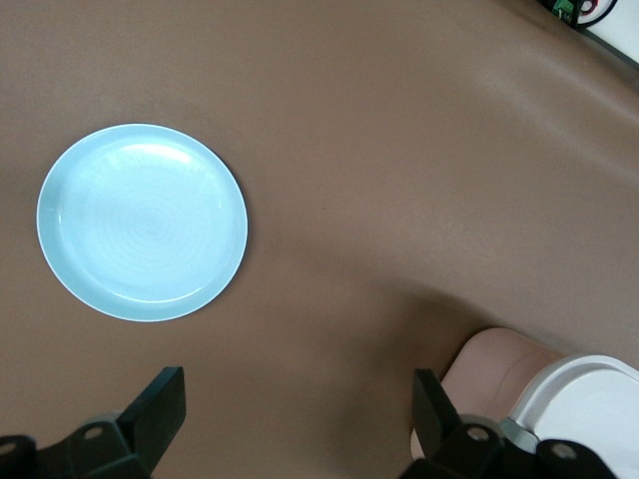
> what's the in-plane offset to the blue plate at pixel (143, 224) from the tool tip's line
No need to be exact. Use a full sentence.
Lining the jaws up with the blue plate requires a translation of 16 centimeters to the left and 6 centimeters up.
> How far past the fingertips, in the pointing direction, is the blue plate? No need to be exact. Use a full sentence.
In the pointing direction, the distance still to close between the jaws and the blue plate is 21 centimeters.
